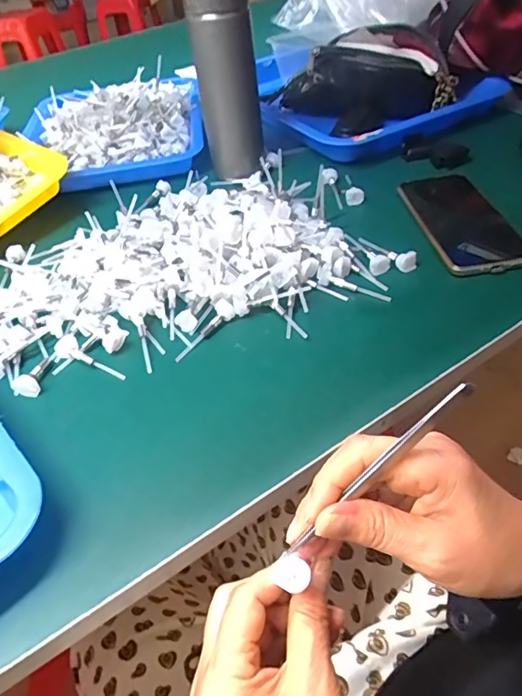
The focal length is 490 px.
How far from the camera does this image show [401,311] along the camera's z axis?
0.417 meters

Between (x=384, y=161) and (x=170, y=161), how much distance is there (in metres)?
0.261

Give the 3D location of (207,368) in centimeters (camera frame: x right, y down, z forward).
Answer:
(-4.2, 1.6, 38.9)

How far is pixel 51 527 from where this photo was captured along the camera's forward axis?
1.027ft

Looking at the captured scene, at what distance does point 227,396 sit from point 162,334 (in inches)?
3.49

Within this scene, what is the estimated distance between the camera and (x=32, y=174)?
1.923 ft

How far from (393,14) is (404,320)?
0.610 m

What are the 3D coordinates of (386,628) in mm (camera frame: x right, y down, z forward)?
(108, 243, 428)

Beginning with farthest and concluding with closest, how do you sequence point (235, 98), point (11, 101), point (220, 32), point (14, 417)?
point (11, 101)
point (235, 98)
point (220, 32)
point (14, 417)

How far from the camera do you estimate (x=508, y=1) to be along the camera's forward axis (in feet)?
1.794

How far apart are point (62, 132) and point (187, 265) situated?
0.383 meters

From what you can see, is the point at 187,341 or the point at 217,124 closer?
the point at 187,341

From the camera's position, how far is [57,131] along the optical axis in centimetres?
69.7

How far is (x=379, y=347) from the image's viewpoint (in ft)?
1.285

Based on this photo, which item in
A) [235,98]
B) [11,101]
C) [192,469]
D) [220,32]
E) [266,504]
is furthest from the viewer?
[11,101]

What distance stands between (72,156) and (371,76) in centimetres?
39.0

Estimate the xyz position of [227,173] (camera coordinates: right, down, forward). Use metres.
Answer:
(-0.040, -0.214, 0.604)

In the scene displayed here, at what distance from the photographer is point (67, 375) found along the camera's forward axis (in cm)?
39.9

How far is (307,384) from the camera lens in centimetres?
36.8

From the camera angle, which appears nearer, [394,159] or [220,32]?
[220,32]

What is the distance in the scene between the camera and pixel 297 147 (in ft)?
2.107

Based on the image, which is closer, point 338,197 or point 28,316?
point 28,316

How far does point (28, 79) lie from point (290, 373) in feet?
2.583
